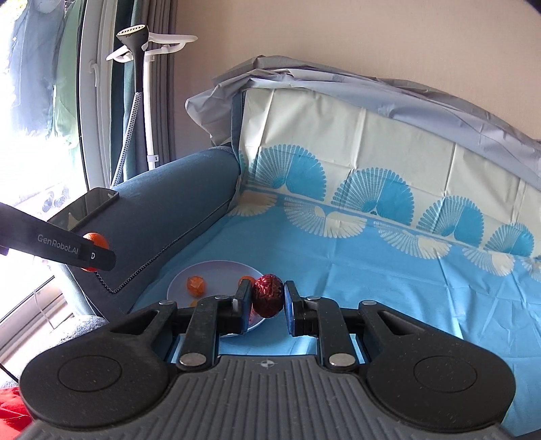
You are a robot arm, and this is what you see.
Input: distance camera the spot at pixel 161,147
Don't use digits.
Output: One thousand twenty-five millimetres.
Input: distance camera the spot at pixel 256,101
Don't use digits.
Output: Seven hundred sixty-four millimetres.
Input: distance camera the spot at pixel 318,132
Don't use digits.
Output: Seven hundred thirty-two millimetres.
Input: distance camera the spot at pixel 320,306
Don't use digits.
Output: Ninety-one millimetres.
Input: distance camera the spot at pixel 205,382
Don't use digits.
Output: Forty-nine millimetres.
